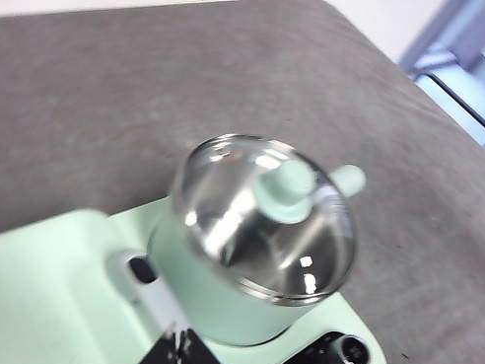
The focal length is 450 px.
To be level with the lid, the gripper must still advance 20.7 centimetres.
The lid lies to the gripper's right.
